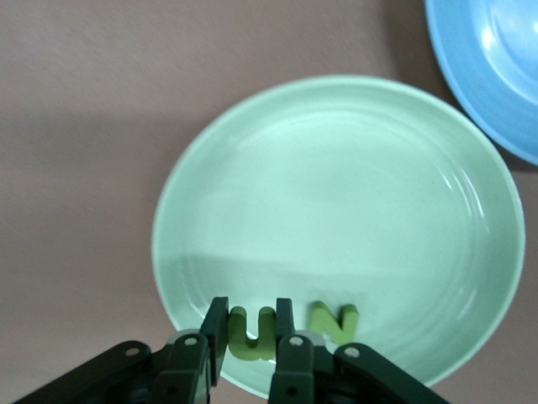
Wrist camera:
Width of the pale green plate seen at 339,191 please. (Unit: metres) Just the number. 0.187
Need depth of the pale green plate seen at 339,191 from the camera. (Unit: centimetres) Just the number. 18.7
